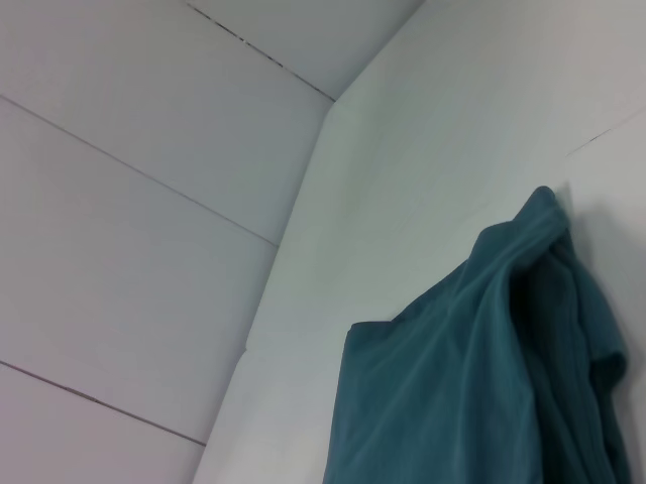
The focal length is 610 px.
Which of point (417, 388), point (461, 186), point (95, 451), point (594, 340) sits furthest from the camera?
point (95, 451)

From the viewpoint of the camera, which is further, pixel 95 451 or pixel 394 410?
pixel 95 451

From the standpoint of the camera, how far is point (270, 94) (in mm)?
1234

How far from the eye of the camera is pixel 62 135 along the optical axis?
1003 mm

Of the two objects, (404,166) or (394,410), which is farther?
(404,166)

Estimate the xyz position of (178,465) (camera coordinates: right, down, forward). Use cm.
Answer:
(-22.9, 33.5, 93.5)

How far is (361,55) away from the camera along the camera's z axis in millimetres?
1184

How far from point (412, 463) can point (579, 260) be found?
190 mm

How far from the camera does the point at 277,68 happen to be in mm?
1248

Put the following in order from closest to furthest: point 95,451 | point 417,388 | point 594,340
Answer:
point 594,340 < point 417,388 < point 95,451

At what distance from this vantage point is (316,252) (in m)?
0.930

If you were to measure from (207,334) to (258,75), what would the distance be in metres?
0.535

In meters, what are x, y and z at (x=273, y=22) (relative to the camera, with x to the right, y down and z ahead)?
(-0.107, -0.421, 1.164)

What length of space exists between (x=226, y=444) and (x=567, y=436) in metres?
0.633

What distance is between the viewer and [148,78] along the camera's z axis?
1.108m

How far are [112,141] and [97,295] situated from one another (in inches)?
10.59

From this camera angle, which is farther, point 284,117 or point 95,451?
point 284,117

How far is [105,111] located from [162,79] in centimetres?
12.7

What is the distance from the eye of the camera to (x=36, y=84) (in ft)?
3.311

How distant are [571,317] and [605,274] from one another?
0.124 ft

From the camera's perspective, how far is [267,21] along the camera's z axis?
1164 mm

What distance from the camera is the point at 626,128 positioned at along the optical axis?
0.432m

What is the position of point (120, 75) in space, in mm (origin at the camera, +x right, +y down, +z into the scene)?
(-366, -298, 1083)
